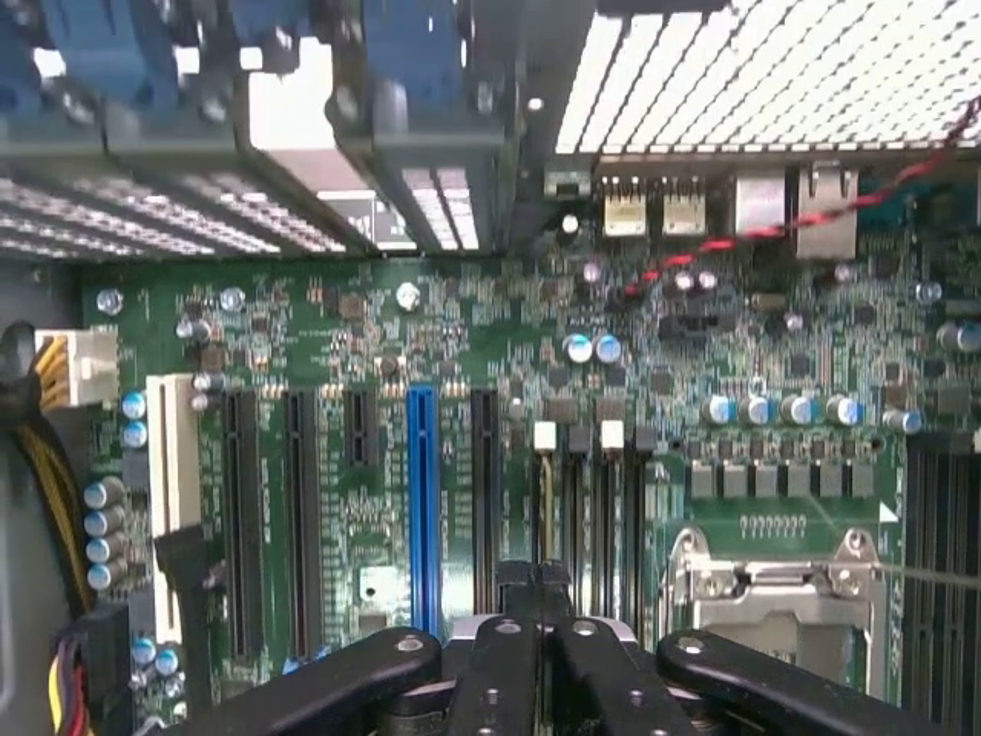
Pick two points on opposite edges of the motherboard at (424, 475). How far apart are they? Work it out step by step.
Real span: about 26.5 cm
Endpoints: (122, 483), (906, 463)
Apparent span = sqrt((906 - 122)^2 + (483 - 463)^2) = 784 px
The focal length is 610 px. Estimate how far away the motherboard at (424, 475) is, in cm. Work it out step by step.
Distance from the camera = focal length * real span / apparent span = 610 * 26.5 / 784 = 20.6 cm
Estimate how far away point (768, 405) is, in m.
0.20
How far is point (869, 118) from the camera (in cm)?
13.9
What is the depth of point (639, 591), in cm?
20.3
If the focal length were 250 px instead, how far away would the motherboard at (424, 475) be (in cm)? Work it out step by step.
Distance from the camera = focal length * real span / apparent span = 250 * 26.5 / 784 = 8.5 cm
